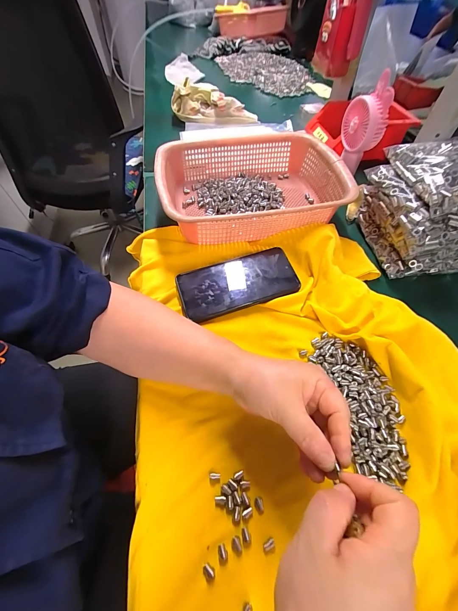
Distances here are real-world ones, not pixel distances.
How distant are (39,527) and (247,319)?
10.55 inches

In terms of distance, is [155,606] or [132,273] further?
[132,273]

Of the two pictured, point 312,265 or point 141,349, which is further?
point 312,265

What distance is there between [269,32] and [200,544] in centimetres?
153.4

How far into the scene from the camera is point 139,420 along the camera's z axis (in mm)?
278

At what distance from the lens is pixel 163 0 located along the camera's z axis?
143.6 centimetres

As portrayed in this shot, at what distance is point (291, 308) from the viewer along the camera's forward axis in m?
0.35

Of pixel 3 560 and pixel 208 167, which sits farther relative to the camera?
pixel 208 167

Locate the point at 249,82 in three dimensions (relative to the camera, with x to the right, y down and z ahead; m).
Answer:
(0.069, -0.730, 0.856)

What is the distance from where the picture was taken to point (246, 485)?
24.7 cm

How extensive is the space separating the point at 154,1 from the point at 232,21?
3.670 ft

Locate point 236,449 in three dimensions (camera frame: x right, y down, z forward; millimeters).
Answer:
(8, 145, 264)

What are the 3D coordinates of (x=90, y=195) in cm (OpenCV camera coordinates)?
(-53.0, -41.9, 100.1)

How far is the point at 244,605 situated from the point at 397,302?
33.9 centimetres

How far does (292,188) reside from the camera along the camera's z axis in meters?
0.49

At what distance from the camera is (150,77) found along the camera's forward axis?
85.8 cm

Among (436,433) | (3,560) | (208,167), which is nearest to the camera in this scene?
(3,560)

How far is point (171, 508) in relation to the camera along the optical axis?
0.24 metres

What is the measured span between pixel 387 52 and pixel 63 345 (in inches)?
35.27

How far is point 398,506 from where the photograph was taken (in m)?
0.15

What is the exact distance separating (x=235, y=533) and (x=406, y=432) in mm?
200

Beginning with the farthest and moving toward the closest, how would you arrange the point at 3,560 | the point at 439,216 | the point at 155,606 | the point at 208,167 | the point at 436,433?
1. the point at 208,167
2. the point at 439,216
3. the point at 436,433
4. the point at 155,606
5. the point at 3,560

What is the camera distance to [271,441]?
26.7cm
